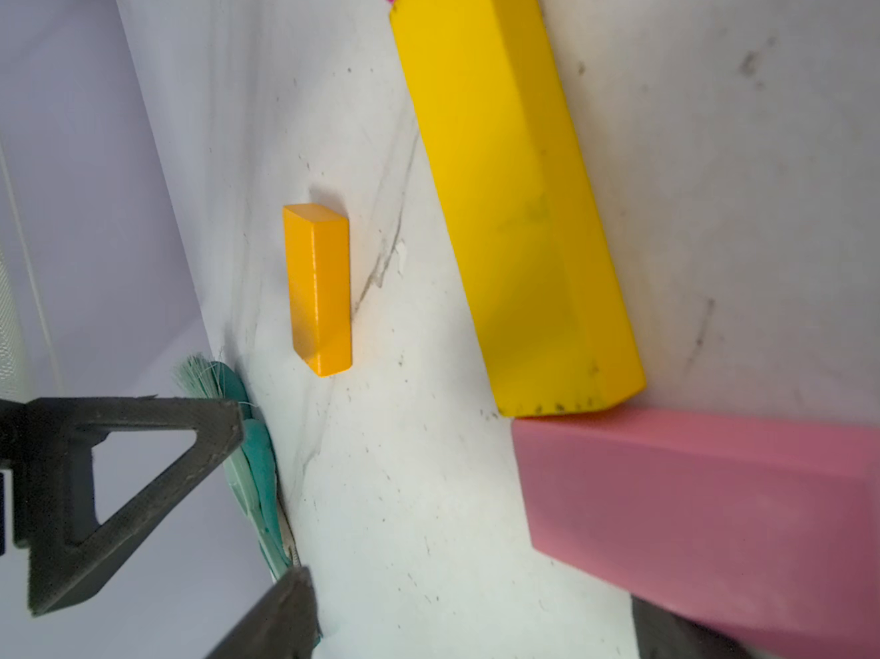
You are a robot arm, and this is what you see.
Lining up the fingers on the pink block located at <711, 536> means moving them 4 cm right and 3 cm up.
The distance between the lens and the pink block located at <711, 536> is 7 cm.
